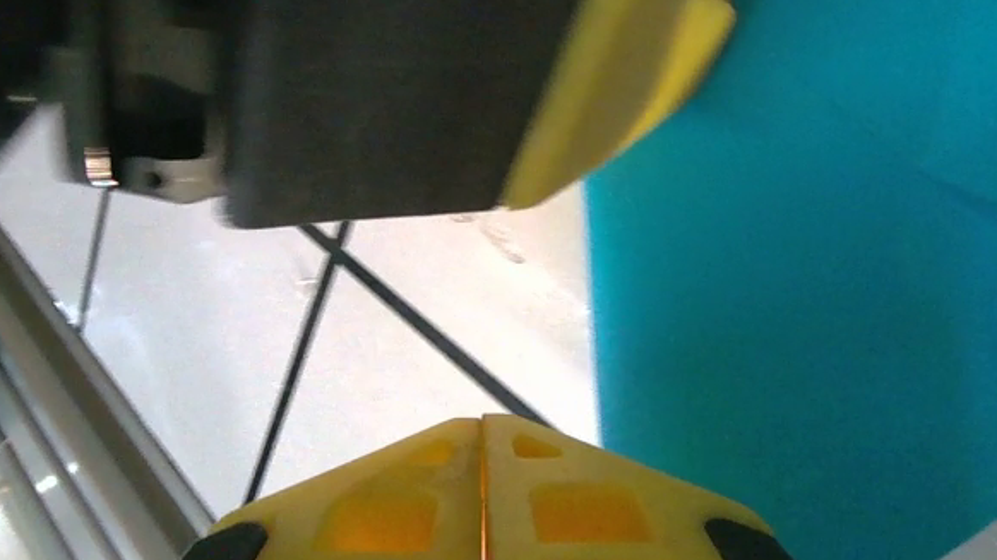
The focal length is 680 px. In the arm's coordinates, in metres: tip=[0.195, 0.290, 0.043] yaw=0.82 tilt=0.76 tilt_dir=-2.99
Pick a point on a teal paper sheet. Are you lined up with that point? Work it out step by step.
Teal paper sheet: pixel (804, 245)
Where the gripper would land, going straight down: (588, 394)
Offset right in the picture ~ 0.035 m
Offset up in the picture ~ 0.027 m
Picture right, in the arm's axes = (cos(yaw), sin(yaw)) = (cos(0.82), sin(0.82)) = (0.682, 0.731)
Picture up, in the arm's axes = (-sin(yaw), cos(yaw)) = (-0.731, 0.682)
Move = offset right * picture right + offset up * picture up = 0.035 * (0.682, 0.731) + 0.027 * (-0.731, 0.682) = (0.004, 0.044) m
Target = tip + move = (0.195, 0.290) + (0.004, 0.044) = (0.199, 0.334) m
Distance to move = sqrt(0.004**2 + 0.044**2) = 0.044 m
Lined up (within 0.02 m)? 0.044 >= 0.02, so no
